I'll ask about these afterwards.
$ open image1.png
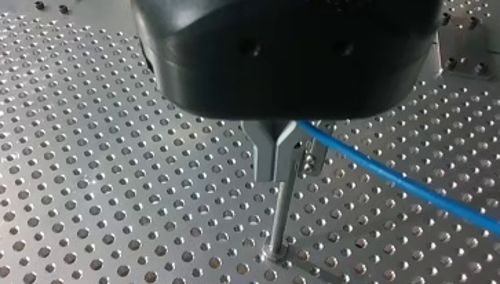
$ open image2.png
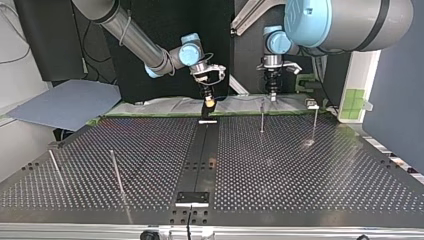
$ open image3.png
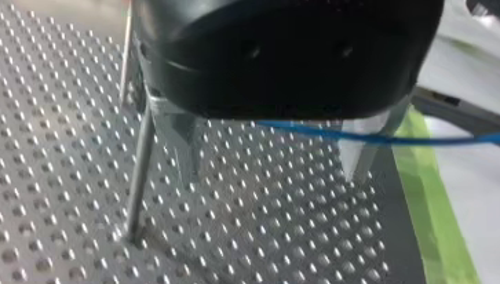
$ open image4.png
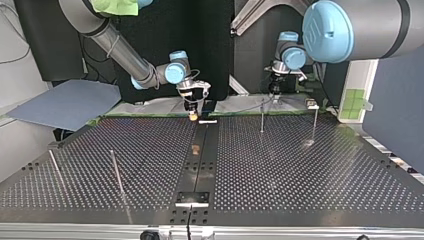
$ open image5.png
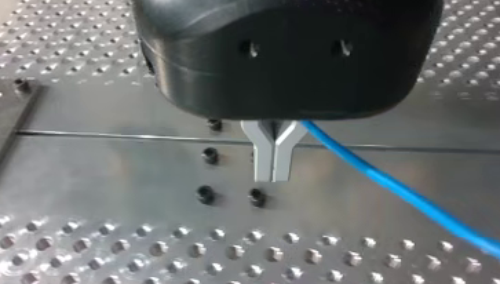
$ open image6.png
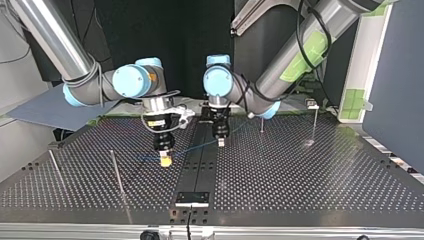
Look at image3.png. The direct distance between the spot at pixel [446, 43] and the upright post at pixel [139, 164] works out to 65 centimetres.
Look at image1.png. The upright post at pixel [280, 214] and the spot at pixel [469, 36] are 34 centimetres apart.
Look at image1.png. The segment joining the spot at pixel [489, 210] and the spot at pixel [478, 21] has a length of 25 centimetres.
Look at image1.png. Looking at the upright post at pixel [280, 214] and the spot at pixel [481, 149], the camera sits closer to the upright post at pixel [280, 214].
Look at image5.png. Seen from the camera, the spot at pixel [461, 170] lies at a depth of 26 centimetres.
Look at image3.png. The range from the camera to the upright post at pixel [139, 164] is 24 centimetres.
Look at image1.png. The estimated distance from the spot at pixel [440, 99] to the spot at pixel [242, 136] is 20 centimetres.
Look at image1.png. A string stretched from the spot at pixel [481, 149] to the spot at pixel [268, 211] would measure 20 centimetres.
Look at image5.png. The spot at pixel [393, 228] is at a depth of 23 centimetres.
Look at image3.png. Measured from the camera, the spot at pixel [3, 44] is 38 centimetres away.
